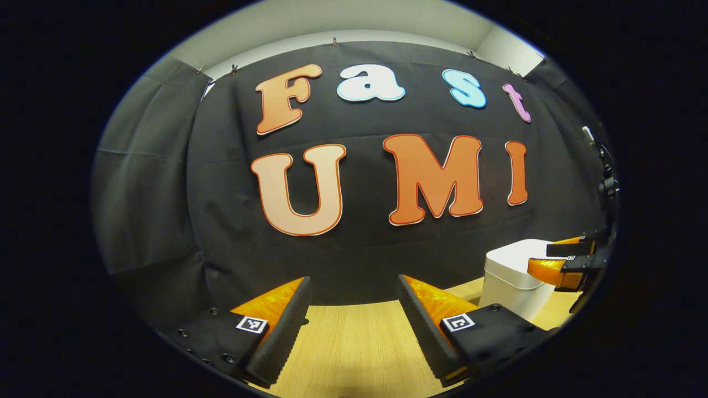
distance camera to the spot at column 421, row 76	52.2 cm
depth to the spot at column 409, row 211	53.8 cm
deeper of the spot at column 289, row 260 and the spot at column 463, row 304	the spot at column 289, row 260
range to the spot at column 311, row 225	53.6 cm
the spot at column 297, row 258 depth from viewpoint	54.3 cm
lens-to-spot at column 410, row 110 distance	52.6 cm
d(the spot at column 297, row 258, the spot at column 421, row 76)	94.1 cm
